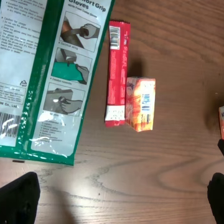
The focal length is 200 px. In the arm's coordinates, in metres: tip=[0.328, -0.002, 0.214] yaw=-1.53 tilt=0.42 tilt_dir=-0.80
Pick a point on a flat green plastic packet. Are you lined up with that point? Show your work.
Flat green plastic packet: at (30, 75)
Where the gripper would land: (75, 110)
Offset right in the picture ≈ -0.056 m
Offset up in the picture ≈ 0.050 m
Picture right, in the arm's axes = (cos(yaw), sin(yaw)) = (cos(-1.53), sin(-1.53)) = (0.041, -0.999)
Picture up, in the arm's axes = (-sin(yaw), cos(yaw)) = (0.999, 0.041)
Move = offset right × picture right + offset up × picture up = -0.056 × (0.041, -0.999) + 0.050 × (0.999, 0.041) = (0.048, 0.058) m
Target = tip + move = (0.328, -0.002) + (0.048, 0.058) = (0.376, 0.056) m
Length of the move = √(0.048² + 0.058²) = 0.075 m
Lined up (within 0.02 m)? 0.075 ≥ 0.02, so no
